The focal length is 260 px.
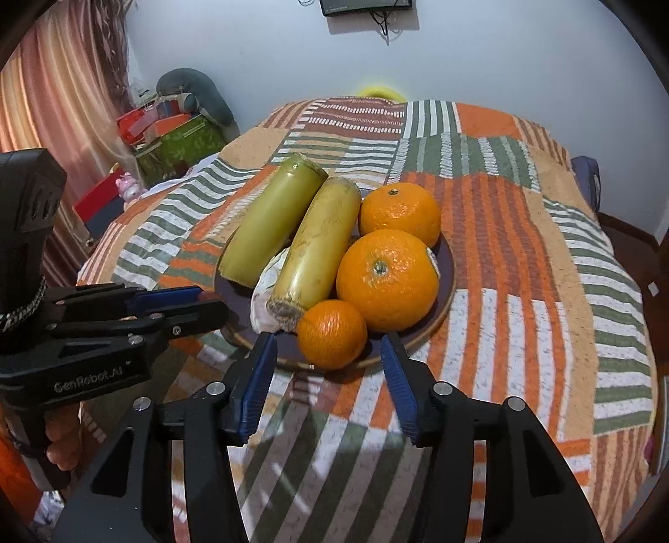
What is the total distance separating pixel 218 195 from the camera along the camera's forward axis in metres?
0.344

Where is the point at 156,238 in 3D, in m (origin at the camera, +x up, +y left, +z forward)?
(0.051, 0.224, 0.284)

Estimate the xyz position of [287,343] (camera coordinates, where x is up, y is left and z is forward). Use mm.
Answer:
(-43, 25, 159)

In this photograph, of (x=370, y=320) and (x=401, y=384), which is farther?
(x=370, y=320)

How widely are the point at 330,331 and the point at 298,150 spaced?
1.181ft

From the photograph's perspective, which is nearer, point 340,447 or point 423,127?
point 340,447

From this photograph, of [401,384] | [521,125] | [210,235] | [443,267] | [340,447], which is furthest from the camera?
[521,125]

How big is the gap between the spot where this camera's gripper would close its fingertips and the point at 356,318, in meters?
0.021

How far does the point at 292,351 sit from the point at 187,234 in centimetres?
21.6

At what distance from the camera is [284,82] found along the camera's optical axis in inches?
42.14

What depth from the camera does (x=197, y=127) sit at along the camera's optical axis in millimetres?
1213

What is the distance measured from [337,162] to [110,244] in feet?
1.234

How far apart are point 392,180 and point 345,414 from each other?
0.898ft

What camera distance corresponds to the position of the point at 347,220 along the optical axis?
173mm

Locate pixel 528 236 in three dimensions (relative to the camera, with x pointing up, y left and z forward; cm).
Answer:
(4.1, -20.0, 19.8)

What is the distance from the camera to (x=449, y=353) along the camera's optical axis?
0.148 m

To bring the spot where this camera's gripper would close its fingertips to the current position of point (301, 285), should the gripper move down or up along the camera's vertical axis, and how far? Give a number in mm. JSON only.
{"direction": "up", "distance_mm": 32}

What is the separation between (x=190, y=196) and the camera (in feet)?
1.066

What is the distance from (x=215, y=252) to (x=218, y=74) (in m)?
1.541

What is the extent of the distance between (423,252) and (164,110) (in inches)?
64.13

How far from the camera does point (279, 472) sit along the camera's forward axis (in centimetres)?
11.4

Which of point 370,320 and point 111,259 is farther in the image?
point 111,259

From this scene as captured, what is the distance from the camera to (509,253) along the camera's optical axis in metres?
0.188

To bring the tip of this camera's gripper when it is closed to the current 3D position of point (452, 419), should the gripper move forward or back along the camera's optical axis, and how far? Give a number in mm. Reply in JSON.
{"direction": "back", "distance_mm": 69}

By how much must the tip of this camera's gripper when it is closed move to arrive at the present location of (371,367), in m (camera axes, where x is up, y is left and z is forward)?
(-0.021, -0.027, 0.026)

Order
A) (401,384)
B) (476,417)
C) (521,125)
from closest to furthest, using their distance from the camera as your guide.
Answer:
1. (476,417)
2. (401,384)
3. (521,125)

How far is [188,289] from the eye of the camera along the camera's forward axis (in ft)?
0.526
